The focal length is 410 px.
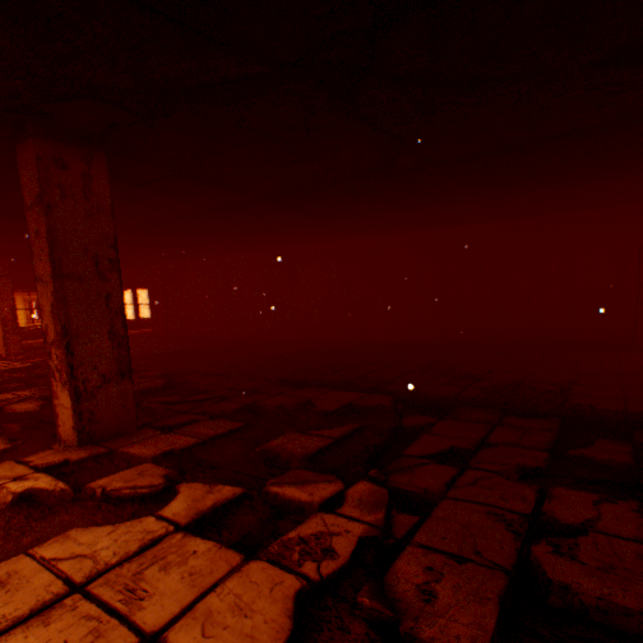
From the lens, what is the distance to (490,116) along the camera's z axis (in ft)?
11.1

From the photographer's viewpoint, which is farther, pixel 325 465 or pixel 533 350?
pixel 533 350

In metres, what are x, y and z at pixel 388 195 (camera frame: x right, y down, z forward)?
(1.00, -1.81, 6.08)

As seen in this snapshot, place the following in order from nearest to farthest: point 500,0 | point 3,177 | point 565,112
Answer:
1. point 500,0
2. point 565,112
3. point 3,177

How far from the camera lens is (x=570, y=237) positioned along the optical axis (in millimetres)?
7975

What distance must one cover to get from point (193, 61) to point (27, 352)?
41.3ft

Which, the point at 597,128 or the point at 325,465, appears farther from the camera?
the point at 597,128

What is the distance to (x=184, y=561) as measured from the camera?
1970 mm

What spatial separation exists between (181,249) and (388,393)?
825 cm

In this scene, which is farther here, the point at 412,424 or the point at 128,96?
the point at 412,424

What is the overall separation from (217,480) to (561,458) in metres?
2.74

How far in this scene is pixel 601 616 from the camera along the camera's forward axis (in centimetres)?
159

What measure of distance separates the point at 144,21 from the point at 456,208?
6.05 metres

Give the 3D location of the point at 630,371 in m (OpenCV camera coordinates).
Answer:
(4.37, 0.72, 5.48)

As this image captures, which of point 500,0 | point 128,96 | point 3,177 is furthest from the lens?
point 3,177

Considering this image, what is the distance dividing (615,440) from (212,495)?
3.33 metres

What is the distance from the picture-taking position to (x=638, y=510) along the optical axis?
2.22m

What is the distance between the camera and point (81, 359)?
3.86 metres

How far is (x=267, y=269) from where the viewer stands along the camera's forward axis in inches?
499

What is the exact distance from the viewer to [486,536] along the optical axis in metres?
2.07

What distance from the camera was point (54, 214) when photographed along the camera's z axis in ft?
12.3

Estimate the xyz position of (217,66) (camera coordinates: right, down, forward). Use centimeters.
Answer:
(-59, -144, 250)

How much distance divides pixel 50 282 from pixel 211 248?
25.6 ft
